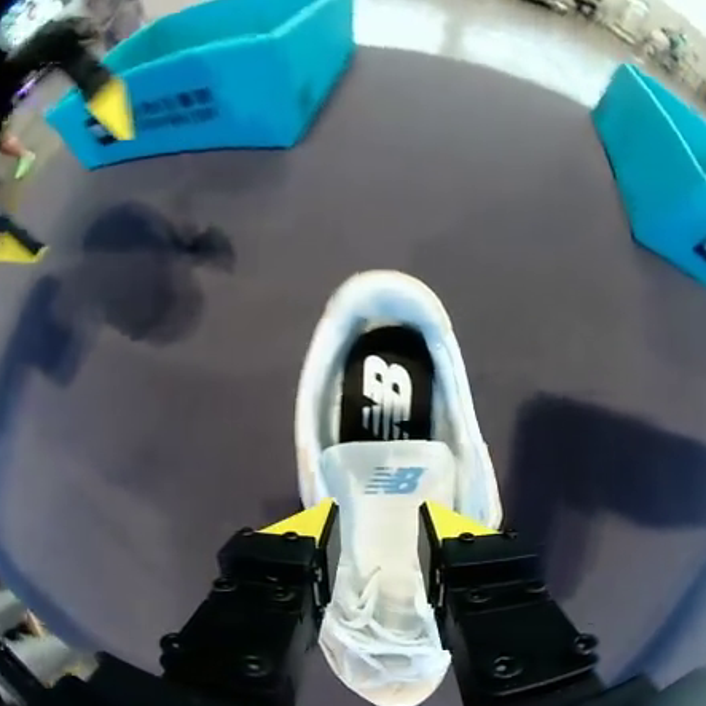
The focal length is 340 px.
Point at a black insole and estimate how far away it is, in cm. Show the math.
Pixel: (388, 365)
Endpoints: (343, 384), (432, 384)
Size in pixels = 432 - 343 = 89 px
Actual size ~ 4.4 cm
Distance = focal length * actual size / size in pixels = 340 * 4.4 / 89 = 16.8 cm
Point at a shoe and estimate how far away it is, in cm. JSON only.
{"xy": [356, 456], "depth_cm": 14.0}
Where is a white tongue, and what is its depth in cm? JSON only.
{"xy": [378, 480], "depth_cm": 13.7}
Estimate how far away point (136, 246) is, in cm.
26.1
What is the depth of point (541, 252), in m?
0.282
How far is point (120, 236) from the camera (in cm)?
26.2
